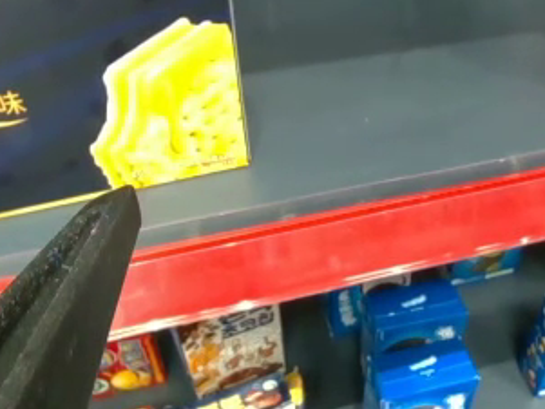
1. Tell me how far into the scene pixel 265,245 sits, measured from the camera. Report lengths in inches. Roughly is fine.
11in
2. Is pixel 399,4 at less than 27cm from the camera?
No
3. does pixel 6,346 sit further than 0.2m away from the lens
No
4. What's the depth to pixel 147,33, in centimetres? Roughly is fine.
25cm
